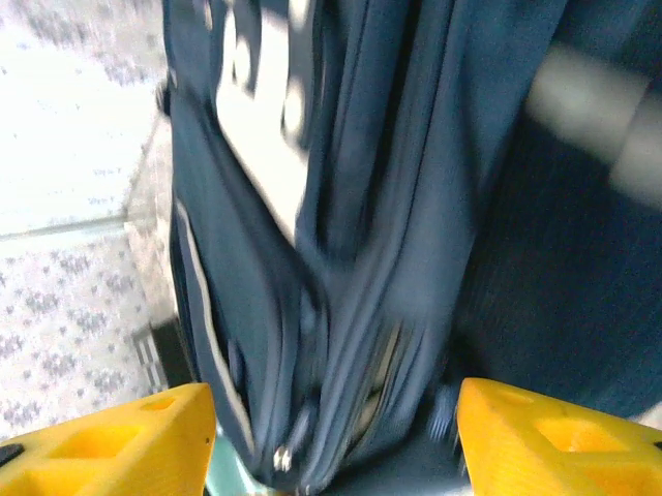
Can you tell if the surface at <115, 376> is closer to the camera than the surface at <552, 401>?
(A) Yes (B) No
B
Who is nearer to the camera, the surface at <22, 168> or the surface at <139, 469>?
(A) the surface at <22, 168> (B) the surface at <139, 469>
B
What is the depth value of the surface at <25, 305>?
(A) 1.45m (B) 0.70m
B
